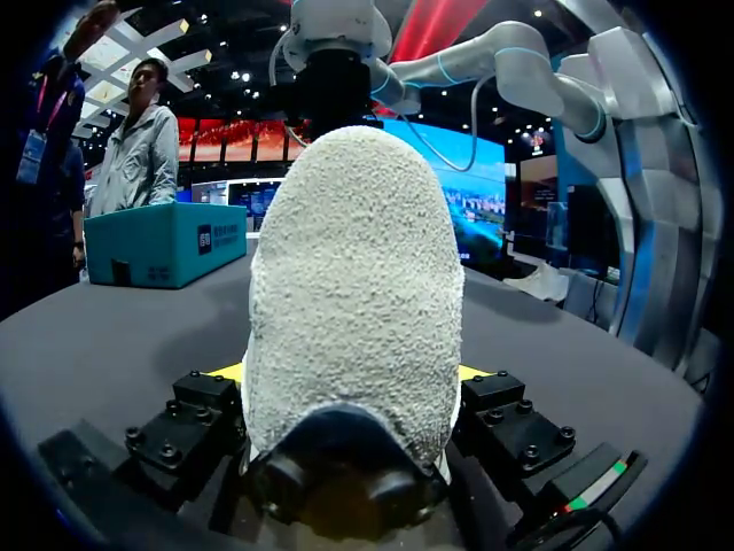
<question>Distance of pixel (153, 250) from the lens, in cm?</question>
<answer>approx. 29.0 cm</answer>
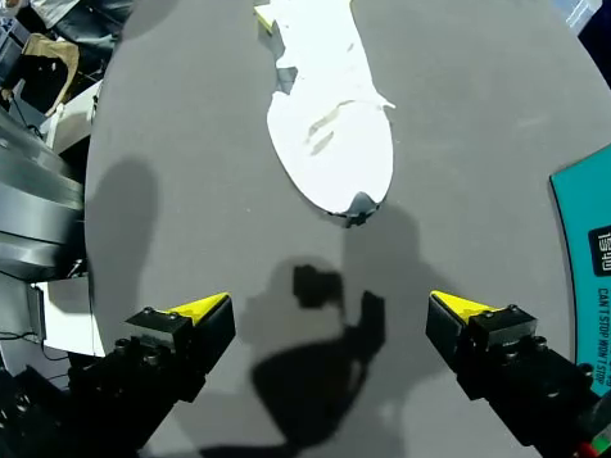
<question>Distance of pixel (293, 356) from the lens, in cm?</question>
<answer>approx. 24.5 cm</answer>
